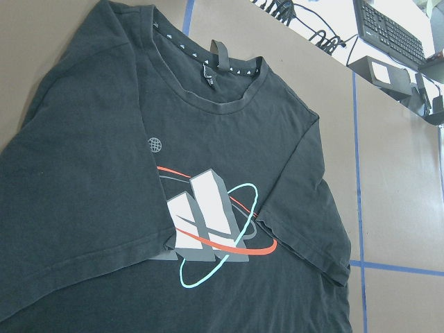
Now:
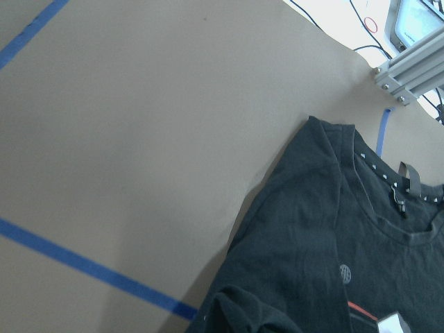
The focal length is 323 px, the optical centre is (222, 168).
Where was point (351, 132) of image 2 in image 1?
[149, 12]
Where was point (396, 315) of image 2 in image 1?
[209, 171]
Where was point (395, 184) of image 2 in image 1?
[207, 62]
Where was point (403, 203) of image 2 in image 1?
[211, 77]
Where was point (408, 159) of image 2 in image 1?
[219, 36]
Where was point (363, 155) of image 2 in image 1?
[169, 36]
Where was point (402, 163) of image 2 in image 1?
[212, 41]
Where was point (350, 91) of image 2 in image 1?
out of view
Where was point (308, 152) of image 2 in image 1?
[97, 34]
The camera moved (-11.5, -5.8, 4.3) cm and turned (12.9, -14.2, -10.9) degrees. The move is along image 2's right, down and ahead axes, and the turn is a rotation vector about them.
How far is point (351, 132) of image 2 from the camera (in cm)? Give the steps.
In image 1: (149, 12)
Lens distortion: small
Without the rotation = (149, 12) rotated by (-12.9, 14.2, 10.9) degrees = (254, 93)
Shift in x = 254 - 351 = -97 px
Pixels from centre = 254 - 222 = 32 px
Depth = (focal length * move right - pixels from centre * move ahead) / shift = (323 * (-11.5) - 32 * 4.3) / (-97) = (-3714.5 - 137.6) / (-97) = -3852.1 / (-97) = 39.7 cm
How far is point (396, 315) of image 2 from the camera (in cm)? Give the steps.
In image 1: (209, 171)
Lens distortion: small
Without the rotation = (209, 171) rotated by (-12.9, 14.2, 10.9) degrees = (283, 251)
Shift in x = 283 - 396 = -113 px
Pixels from centre = 283 - 222 = 61 px
Depth = (focal length * move right - pixels from centre * move ahead) / shift = (323 * (-11.5) - 61 * 4.3) / (-113) = (-3714.5 - 262.3) / (-113) = -3976.8 / (-113) = 35.2 cm
